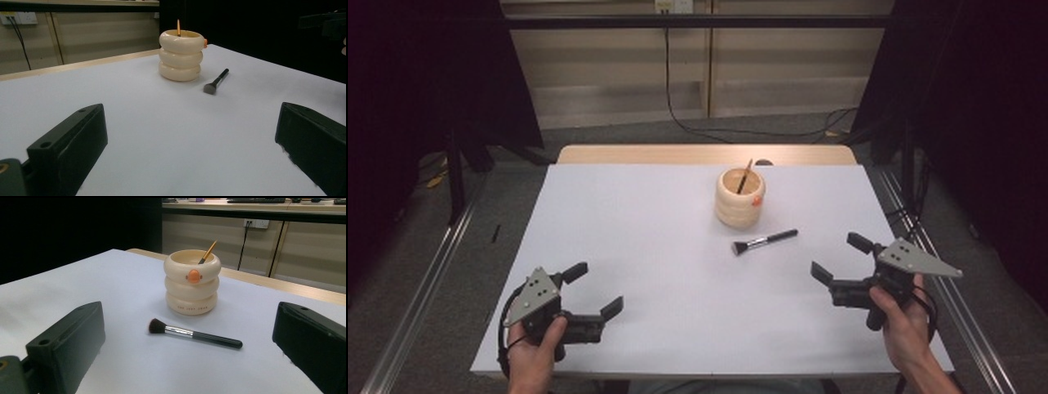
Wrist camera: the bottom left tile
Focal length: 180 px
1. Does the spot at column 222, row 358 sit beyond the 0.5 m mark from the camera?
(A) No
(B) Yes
(A)
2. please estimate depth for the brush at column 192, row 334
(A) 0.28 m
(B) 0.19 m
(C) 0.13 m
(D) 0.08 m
(A)
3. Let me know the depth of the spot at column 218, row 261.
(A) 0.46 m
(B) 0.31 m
(B)
